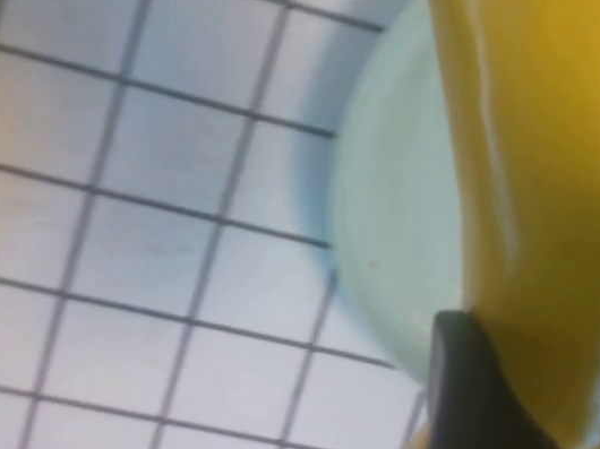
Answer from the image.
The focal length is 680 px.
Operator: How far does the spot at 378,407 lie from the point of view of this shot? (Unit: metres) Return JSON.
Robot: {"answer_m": 0.268}
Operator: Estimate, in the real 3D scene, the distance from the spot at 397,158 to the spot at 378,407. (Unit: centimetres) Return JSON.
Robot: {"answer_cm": 9.8}
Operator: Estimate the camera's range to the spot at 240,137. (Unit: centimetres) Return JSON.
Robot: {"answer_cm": 25.3}
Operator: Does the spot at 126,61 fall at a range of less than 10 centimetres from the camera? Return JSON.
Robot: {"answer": false}
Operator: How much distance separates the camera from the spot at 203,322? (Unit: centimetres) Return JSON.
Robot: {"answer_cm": 26.1}
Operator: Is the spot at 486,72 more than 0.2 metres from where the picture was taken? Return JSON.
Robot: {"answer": false}
